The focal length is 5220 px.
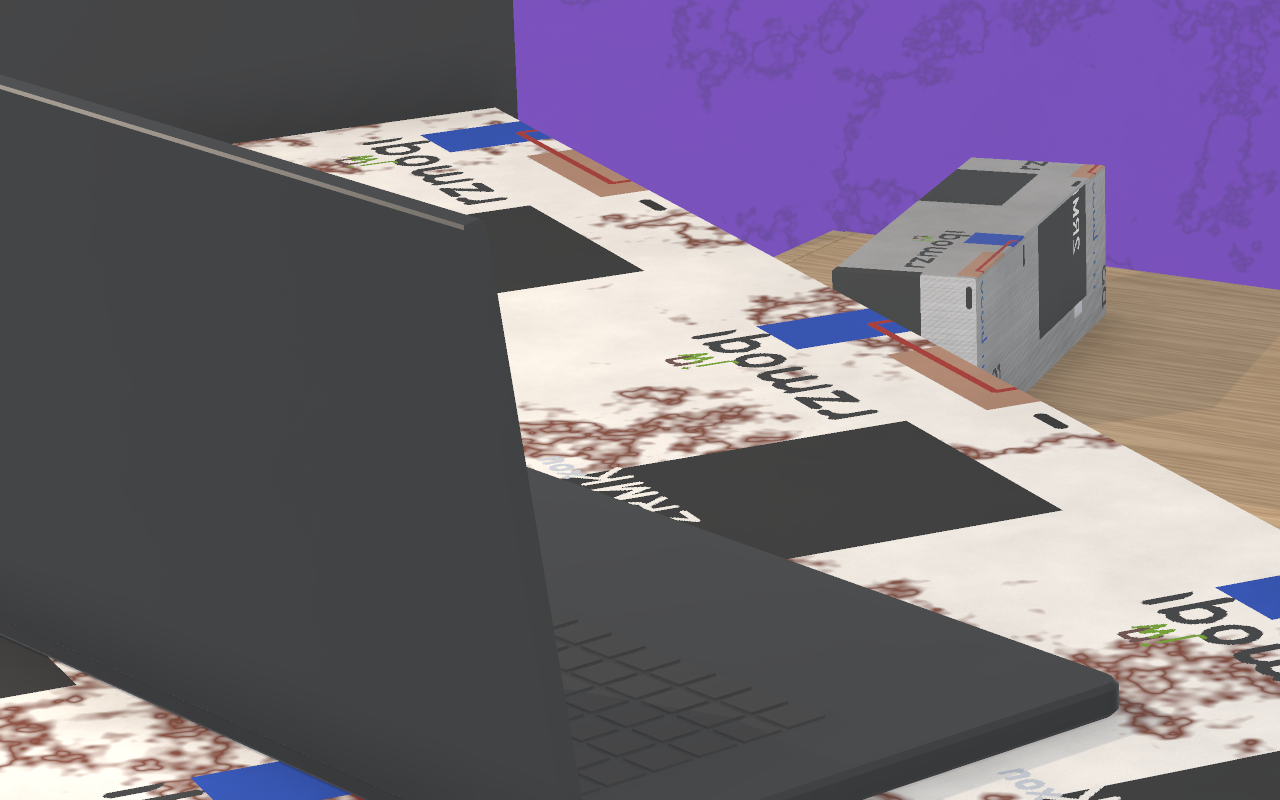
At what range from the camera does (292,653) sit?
170.8cm

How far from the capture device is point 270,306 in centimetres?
164.0

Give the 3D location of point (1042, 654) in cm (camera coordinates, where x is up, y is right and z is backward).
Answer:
(-8.7, 13.7, -178.2)

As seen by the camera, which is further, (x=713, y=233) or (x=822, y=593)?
(x=713, y=233)

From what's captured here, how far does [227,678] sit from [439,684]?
0.132 metres

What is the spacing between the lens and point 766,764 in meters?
1.691

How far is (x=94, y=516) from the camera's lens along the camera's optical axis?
5.850ft

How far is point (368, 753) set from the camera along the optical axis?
1.691 meters

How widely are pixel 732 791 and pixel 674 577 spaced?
0.213 metres

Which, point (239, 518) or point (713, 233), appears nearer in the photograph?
point (239, 518)

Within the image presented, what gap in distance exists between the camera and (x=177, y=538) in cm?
174.2

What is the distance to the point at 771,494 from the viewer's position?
2.000m

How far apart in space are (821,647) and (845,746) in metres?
0.096

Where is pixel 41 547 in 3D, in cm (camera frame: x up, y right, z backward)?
(-5.1, -20.9, -182.2)

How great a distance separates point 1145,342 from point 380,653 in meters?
0.968

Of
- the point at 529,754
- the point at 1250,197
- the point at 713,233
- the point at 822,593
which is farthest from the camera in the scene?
the point at 1250,197

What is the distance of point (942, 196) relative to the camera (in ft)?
8.340
